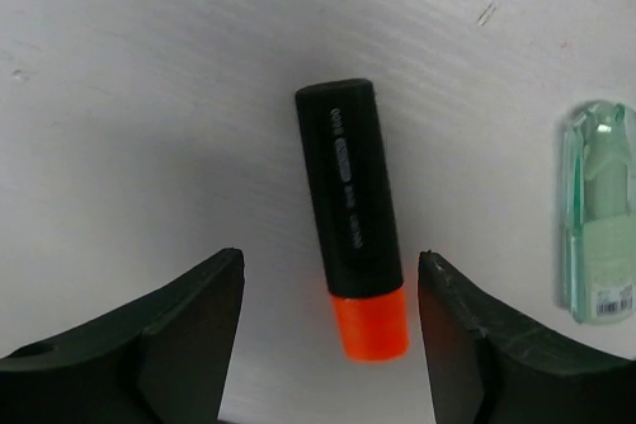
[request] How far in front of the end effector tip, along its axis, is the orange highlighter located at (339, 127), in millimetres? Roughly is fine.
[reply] 30mm
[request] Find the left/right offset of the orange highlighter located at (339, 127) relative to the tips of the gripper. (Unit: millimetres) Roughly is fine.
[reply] 3mm to the right
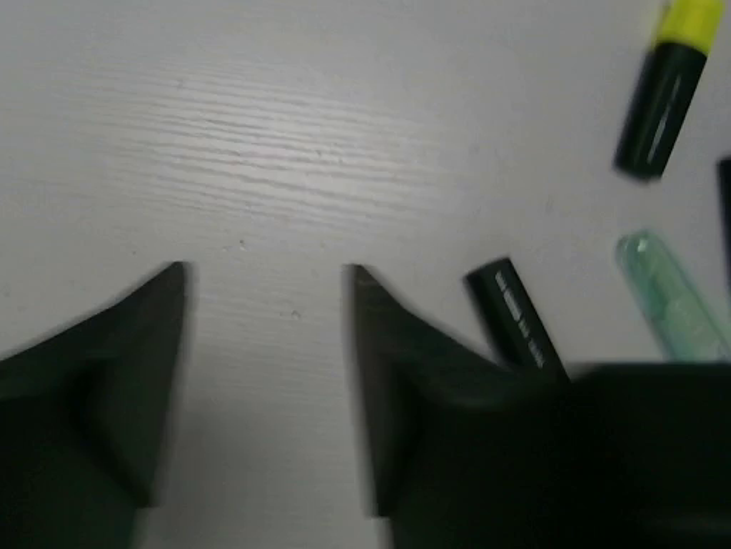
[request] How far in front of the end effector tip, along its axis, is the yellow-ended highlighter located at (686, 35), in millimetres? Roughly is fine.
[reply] 175mm
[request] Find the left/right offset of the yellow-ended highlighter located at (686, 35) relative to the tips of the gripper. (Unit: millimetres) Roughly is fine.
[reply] 214mm to the right
